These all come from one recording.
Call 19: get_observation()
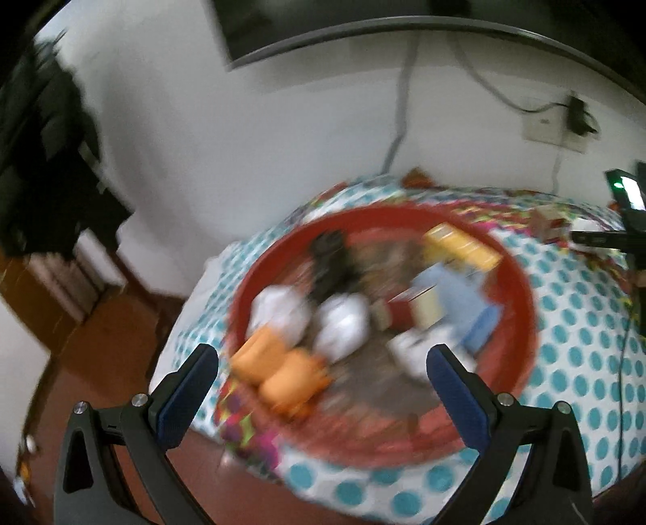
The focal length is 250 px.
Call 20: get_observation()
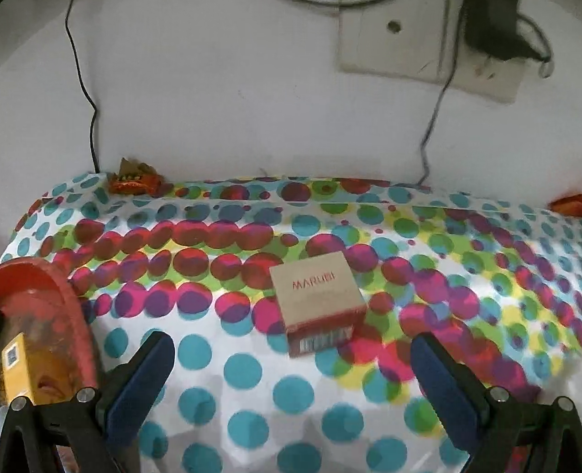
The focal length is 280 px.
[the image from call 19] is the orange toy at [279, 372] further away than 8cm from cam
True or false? True.
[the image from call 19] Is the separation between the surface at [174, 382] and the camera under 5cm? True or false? False.
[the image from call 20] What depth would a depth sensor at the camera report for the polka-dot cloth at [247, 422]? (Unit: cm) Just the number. 13.6
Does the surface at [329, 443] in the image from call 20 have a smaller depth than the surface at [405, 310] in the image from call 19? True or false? True.
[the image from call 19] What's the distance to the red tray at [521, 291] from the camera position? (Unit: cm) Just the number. 19.6
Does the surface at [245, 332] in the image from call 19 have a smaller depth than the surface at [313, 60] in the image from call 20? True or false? False.
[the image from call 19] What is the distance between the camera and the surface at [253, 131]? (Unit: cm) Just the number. 47.0
